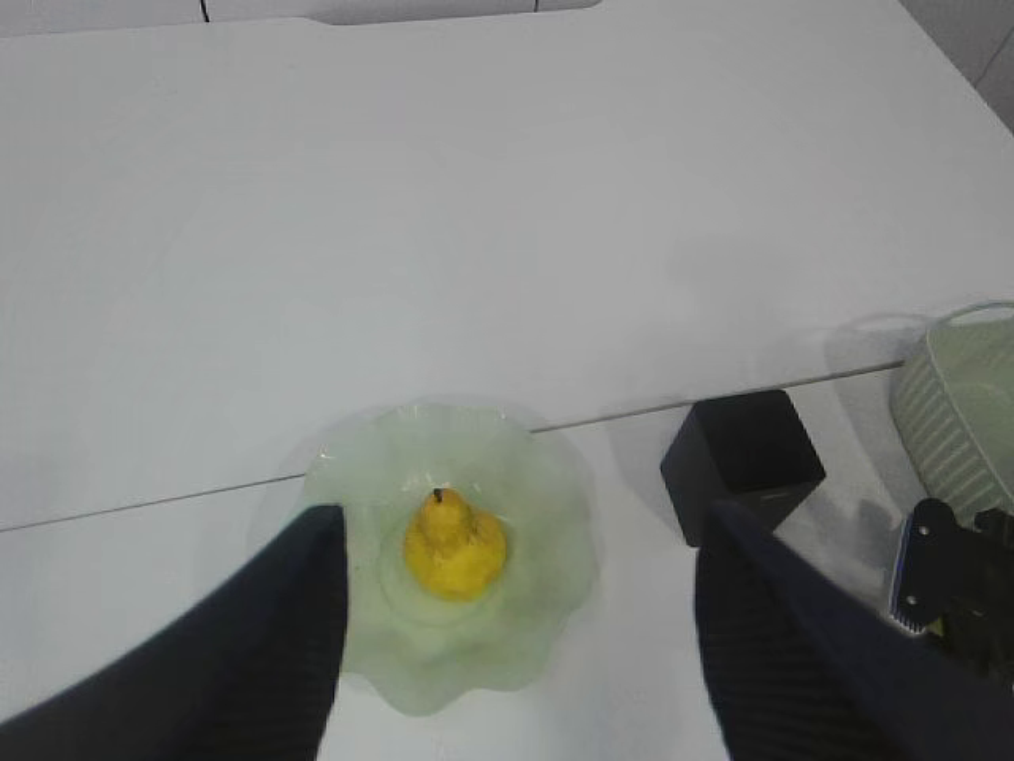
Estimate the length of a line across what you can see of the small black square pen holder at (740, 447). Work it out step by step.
True size ~ 11.8 cm
Edge pixels: (669, 489), (809, 439)
Apparent size = sqrt((809 - 669)**2 + (489 - 439)**2) = 149 px
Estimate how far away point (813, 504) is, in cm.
64.0
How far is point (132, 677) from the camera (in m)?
0.074
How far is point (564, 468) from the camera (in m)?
0.588
